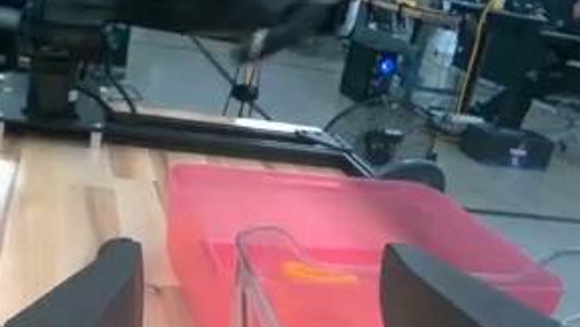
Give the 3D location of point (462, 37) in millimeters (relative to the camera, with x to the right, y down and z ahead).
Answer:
(1210, -902, 4812)

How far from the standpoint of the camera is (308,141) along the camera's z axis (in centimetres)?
87.2

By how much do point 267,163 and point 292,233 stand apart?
22.5 cm

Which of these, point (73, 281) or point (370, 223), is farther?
point (370, 223)

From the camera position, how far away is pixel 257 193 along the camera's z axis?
0.56m

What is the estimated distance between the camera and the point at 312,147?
0.85 metres

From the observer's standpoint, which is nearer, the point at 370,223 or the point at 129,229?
the point at 129,229

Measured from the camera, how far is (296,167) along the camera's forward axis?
80.5 centimetres

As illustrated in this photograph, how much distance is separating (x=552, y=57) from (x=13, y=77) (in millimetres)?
4808

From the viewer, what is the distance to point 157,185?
0.65 meters

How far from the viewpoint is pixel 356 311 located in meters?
0.41

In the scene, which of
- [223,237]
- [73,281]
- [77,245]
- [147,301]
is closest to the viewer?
[73,281]

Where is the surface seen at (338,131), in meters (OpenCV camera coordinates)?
(0.210, -0.147, 3.036)

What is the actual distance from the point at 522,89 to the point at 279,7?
184.53 inches

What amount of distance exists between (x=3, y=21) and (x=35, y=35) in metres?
0.38

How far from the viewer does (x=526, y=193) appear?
13.098ft

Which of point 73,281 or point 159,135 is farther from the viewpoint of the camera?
point 159,135

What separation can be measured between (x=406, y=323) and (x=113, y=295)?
0.142 feet

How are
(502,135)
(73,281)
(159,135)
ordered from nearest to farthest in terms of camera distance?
(73,281)
(159,135)
(502,135)

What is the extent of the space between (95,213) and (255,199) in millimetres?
142

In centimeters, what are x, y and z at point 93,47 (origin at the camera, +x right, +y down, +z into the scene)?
(-21.5, -12.7, 68.7)

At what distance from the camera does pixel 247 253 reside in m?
0.34

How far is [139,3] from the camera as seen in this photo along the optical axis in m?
0.37
